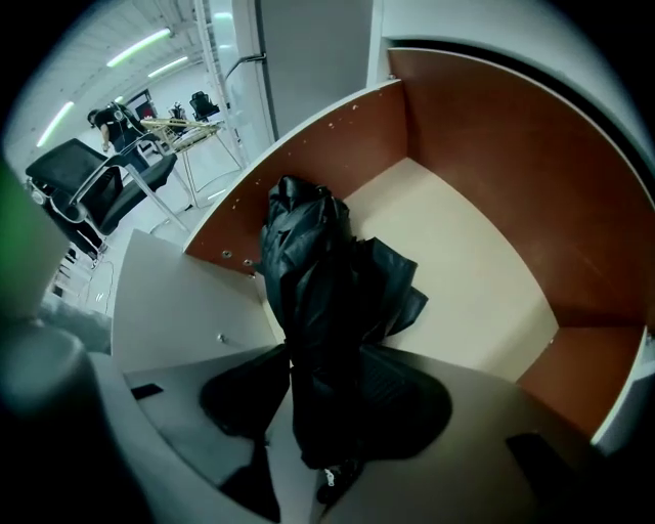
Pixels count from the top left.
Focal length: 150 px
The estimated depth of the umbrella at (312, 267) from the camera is 0.086 metres.
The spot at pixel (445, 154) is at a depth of 0.110 metres.
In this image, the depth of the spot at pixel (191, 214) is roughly 0.882 metres.
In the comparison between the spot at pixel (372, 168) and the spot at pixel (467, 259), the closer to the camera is the spot at pixel (467, 259).
